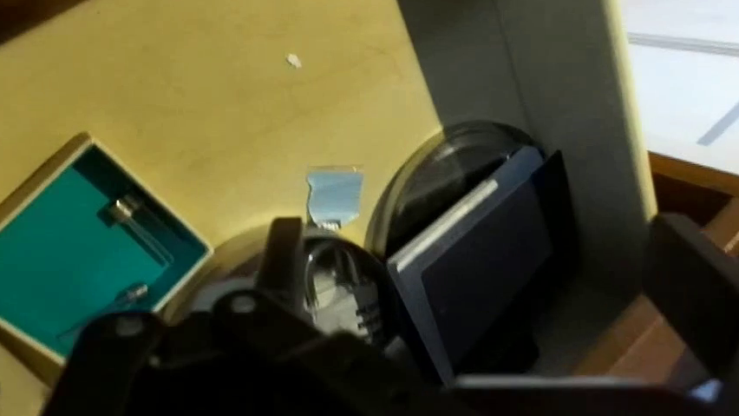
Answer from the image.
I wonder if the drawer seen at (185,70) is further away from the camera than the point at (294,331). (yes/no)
yes
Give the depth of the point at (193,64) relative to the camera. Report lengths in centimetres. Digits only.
25.9
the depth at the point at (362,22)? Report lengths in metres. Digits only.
0.297
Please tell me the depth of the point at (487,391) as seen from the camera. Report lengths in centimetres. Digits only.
9.6
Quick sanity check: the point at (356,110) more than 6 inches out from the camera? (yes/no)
yes
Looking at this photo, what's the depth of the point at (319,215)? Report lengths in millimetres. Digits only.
315
